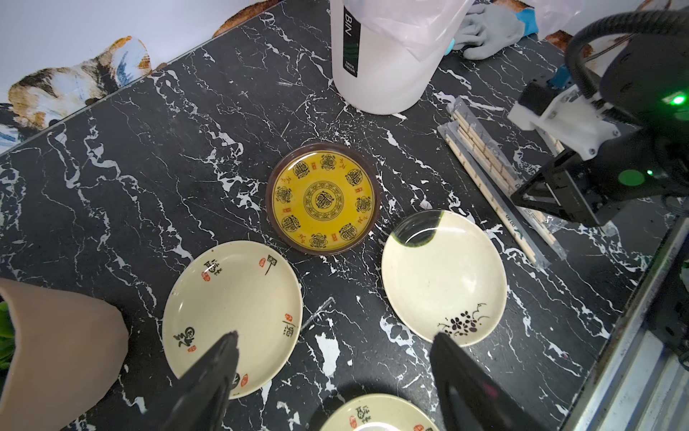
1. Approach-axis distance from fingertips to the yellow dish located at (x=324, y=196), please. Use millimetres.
Close to 235 mm.
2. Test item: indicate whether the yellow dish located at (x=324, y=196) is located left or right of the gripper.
Left, that's it.
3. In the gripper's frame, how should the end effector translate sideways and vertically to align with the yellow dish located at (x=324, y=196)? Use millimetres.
The in-plane displacement from the gripper axis to the yellow dish located at (x=324, y=196) amounts to 17 mm left and 43 mm down.
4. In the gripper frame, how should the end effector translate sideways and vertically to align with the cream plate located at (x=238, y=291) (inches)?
Move the gripper 4.5 in left and 4.6 in down.
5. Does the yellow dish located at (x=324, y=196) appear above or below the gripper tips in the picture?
The yellow dish located at (x=324, y=196) appears above the gripper tips in the picture.
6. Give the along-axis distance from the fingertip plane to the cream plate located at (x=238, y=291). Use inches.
About 5.8 in.
